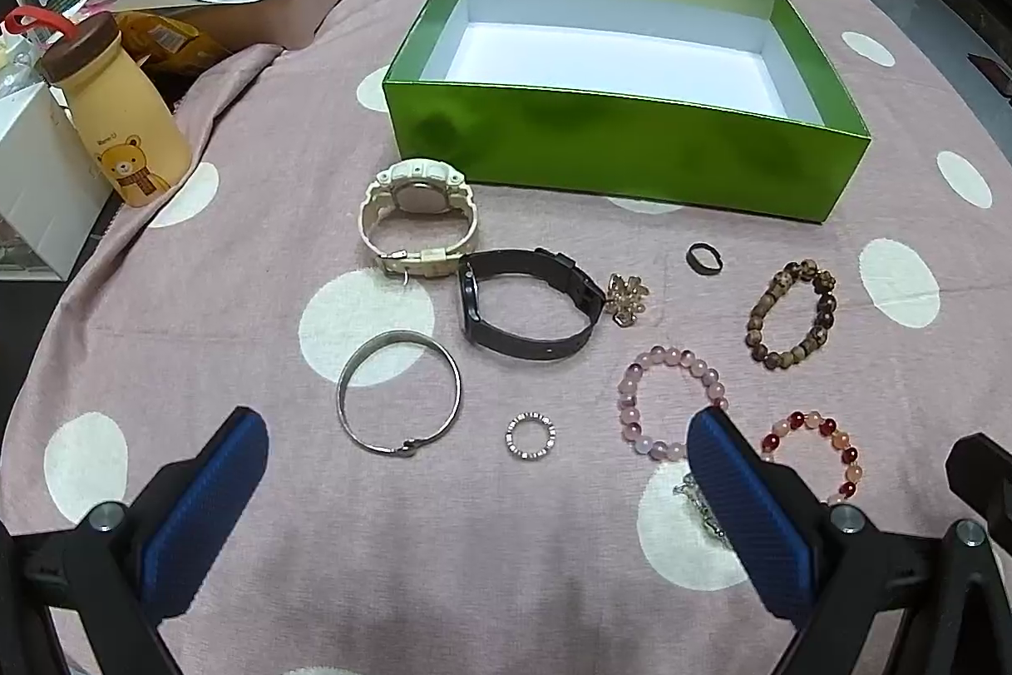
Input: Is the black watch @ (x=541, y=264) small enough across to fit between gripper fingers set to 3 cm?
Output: No.
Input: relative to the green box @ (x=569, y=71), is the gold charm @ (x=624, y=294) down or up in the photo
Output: Down.
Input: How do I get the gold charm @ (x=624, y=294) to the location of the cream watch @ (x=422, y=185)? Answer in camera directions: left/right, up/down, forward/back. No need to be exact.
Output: 10 cm to the left, 6 cm up, 3 cm forward.
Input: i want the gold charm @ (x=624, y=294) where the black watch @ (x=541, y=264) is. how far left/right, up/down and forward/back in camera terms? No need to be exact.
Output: 4 cm to the left, 1 cm up, 1 cm forward.
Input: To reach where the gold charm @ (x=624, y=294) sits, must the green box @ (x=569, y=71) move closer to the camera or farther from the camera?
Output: Closer.
